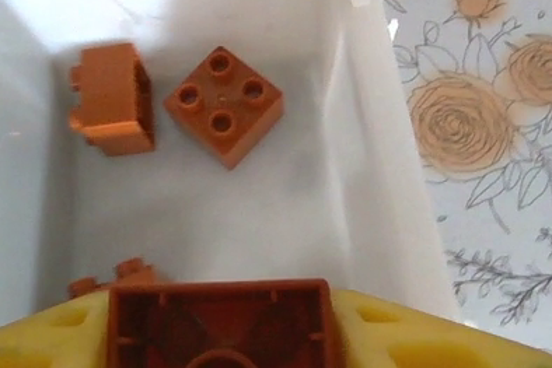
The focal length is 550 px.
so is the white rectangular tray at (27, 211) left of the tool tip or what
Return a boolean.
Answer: true
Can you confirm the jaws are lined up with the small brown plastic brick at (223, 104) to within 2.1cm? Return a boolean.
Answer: true
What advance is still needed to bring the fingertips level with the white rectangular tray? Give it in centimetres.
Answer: 7.1cm
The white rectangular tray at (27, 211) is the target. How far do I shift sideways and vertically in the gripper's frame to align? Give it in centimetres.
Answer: 5.9cm left, 2.8cm down
